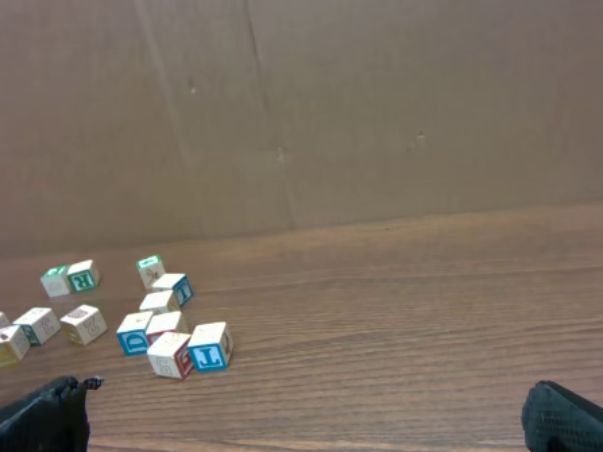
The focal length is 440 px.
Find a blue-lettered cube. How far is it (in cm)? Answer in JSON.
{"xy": [209, 344], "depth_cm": 38.5}
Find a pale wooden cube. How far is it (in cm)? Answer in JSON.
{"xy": [84, 324], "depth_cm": 46.7}
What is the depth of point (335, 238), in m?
0.60
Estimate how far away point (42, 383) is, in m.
0.43
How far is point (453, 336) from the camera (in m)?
0.38
